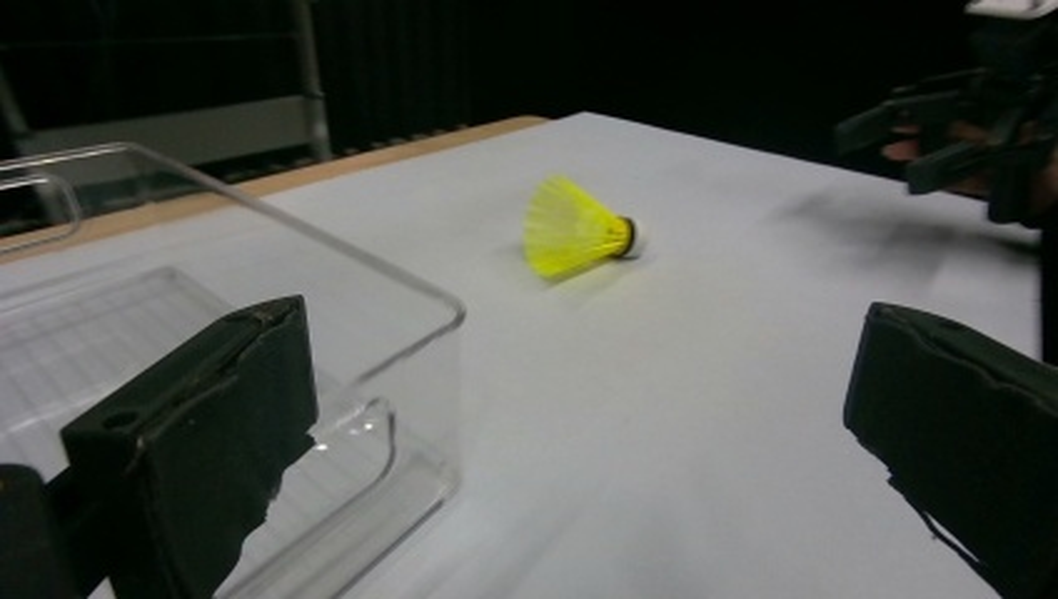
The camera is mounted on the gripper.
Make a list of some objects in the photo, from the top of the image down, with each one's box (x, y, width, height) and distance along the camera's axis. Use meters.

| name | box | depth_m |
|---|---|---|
| clear plastic container | [0, 145, 464, 452] | 0.340 |
| yellow shuttlecock | [524, 177, 117, 100] | 0.338 |

